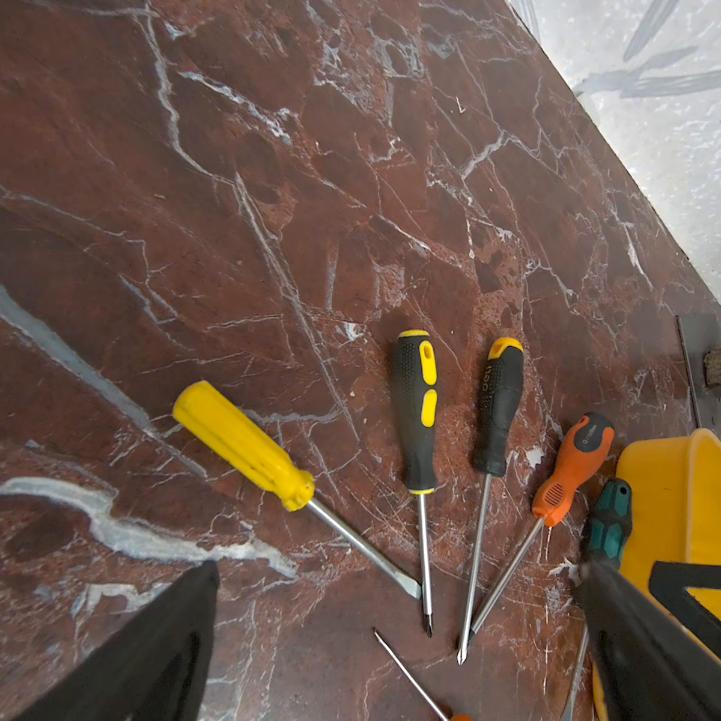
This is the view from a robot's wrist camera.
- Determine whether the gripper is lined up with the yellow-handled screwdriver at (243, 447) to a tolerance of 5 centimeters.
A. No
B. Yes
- A
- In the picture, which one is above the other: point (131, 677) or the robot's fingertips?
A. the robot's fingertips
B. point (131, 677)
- A
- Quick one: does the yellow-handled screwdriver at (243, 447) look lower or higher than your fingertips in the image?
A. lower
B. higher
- B
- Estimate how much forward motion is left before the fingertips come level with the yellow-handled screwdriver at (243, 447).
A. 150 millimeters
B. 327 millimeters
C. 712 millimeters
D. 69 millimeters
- D
